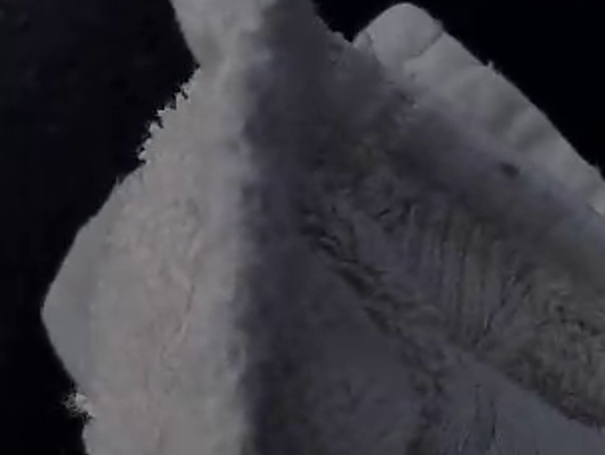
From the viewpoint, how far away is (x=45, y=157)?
262 mm

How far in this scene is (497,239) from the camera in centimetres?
16.0

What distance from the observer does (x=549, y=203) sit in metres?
0.16

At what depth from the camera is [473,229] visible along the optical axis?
16.0 centimetres

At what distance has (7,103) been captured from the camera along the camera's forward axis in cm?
27.7

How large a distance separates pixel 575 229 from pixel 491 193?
1.4 centimetres

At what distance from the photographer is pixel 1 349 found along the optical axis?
9.62 inches

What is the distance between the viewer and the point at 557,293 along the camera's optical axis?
0.16m

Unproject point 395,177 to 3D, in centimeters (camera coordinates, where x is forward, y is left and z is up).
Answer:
(16.0, -1.3, 0.7)

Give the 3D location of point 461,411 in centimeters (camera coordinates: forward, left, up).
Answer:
(15.3, -2.3, -2.6)

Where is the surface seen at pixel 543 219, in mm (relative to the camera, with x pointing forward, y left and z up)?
(158, -35, 1)

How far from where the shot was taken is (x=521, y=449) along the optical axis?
0.495ft

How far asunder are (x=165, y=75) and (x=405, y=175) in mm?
109

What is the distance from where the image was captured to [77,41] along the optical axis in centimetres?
27.4

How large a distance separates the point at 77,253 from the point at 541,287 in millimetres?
83
